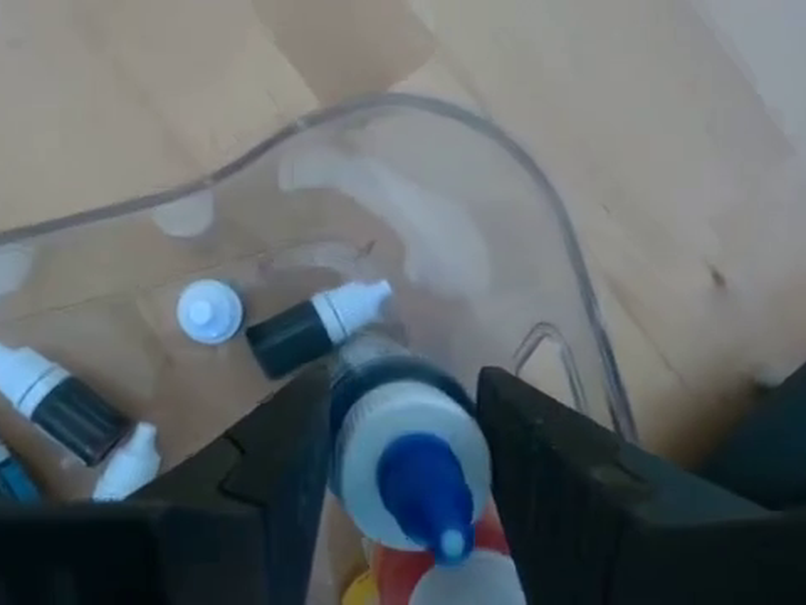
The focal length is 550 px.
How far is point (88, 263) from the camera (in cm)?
17.7
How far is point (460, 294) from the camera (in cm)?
18.9
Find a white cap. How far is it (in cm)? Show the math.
Pixel: (210, 305)
Edge pixels: (177, 311), (242, 311)
Apparent span = 242 - 177 = 65 px
Real span ≈ 2.0 cm
Distance from the camera = focal length * real span / apparent span = 550 * 2.0 / 65 = 16.9 cm
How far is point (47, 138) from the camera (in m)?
0.176
